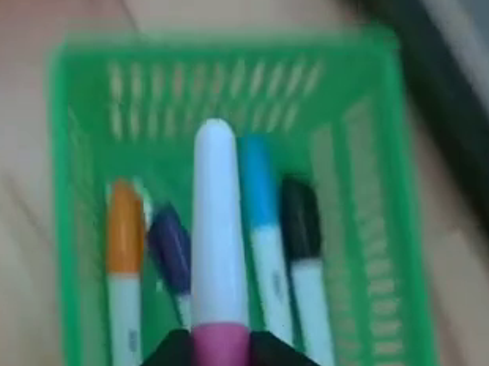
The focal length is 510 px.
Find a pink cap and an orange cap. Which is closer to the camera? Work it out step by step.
Pink cap: pixel (215, 336), depth: about 10.1 cm
Orange cap: pixel (123, 232), depth: about 19.5 cm
Comparison: 10.1 < 19.5
Closer: pink cap
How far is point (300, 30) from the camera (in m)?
0.229
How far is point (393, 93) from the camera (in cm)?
16.8
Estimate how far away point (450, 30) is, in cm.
22.1
